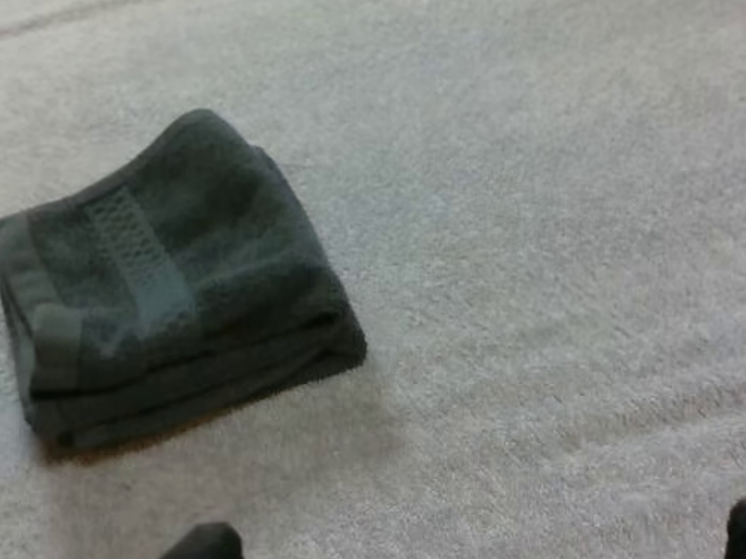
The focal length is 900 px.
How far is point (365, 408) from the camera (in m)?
0.416
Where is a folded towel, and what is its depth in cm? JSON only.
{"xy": [171, 286], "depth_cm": 41.9}
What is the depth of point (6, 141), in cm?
54.2
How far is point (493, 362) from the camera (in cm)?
42.6
